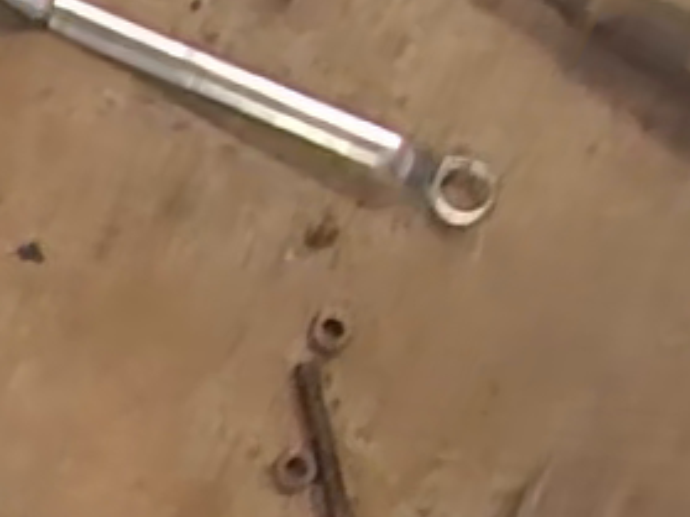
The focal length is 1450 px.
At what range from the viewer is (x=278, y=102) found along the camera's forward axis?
2.059 ft

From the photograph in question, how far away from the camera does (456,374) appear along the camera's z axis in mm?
645

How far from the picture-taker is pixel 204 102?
24.62 inches

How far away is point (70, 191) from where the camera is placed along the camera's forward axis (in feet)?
2.005

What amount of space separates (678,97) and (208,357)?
9.36 inches

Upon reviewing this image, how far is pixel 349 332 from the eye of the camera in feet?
2.088

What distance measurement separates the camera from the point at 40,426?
0.605 metres

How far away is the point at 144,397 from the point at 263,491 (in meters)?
0.065

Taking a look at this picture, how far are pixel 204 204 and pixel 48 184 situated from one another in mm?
67

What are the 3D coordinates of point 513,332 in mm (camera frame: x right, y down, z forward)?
(74, 33, 651)

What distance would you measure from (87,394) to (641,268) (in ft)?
0.828

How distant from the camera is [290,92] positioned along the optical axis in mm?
628

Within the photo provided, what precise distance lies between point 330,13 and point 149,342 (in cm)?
16.5

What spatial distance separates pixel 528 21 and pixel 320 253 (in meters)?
0.137

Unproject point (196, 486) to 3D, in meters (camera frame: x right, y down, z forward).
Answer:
(-0.064, 0.098, 0.616)

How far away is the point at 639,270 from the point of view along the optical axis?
0.661 m

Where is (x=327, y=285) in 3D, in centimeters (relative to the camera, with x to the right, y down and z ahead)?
(-0.8, 1.2, 63.3)

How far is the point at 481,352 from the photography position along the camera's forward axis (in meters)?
0.648
